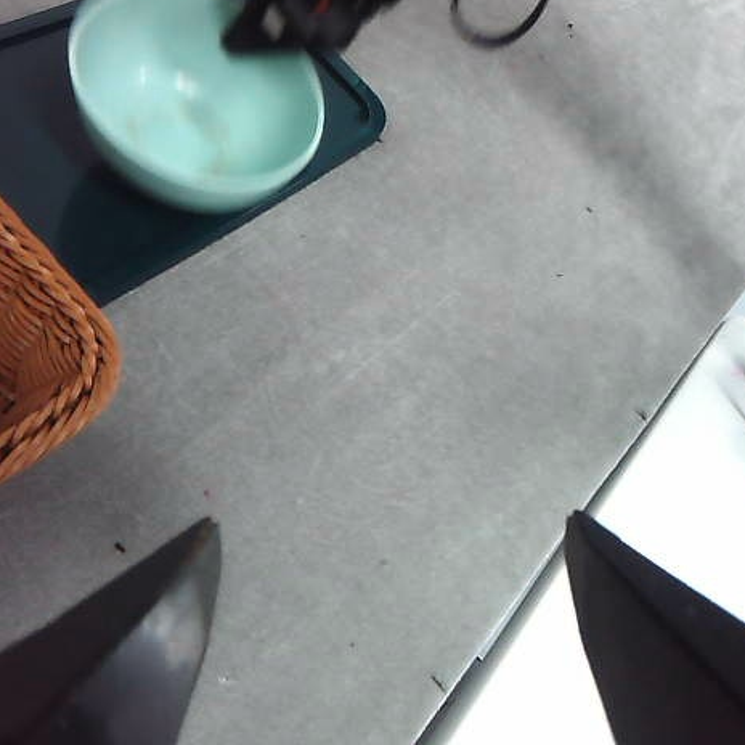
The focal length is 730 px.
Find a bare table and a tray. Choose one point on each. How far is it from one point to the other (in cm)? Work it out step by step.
Bare table: at (400, 344), depth ≈ 42.1 cm
Tray: at (127, 215), depth ≈ 38.4 cm
Gap across the image ≈ 15.8 cm
Depth gap = 42.1 − 38.4 = 3.7 cm
Distance = √(gap across the image² + depth gap²) = √(15.8² + 3.7²) = 16.2 cm
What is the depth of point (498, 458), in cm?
41.4
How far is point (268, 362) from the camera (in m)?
0.38
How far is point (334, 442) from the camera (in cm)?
37.8
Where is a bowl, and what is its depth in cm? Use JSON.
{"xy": [196, 93], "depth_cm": 41.3}
